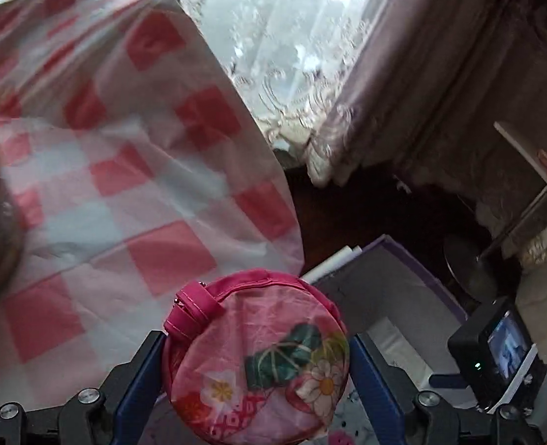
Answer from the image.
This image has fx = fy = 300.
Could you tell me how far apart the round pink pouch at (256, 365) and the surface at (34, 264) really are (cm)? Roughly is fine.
20 cm
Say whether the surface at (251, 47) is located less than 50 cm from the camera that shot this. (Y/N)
N
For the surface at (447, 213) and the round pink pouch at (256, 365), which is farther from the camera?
the surface at (447, 213)
